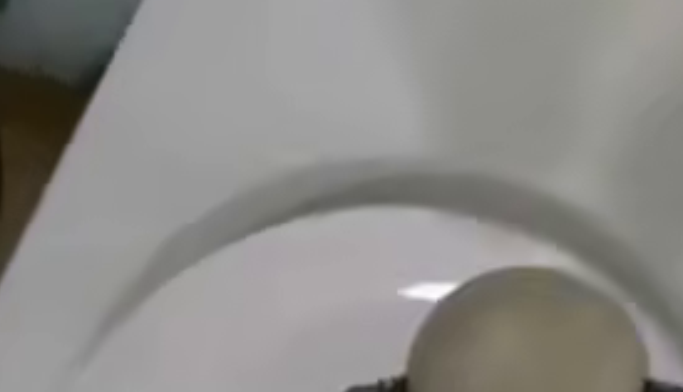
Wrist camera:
Distance of the point at x=269, y=306 from the lens?
Answer: Around 36.3 cm.
At what distance from the camera does the point at x=50, y=373 appear?
Answer: Around 38.2 cm.
Estimate how far from the lens the point at x=493, y=231 is.
Answer: Around 35.3 cm.
What distance separates the point at x=48, y=13 from the camera?
Answer: Around 93.2 cm.
The point at x=493, y=231 to the point at x=50, y=373, how far?
Answer: Around 20.4 cm.
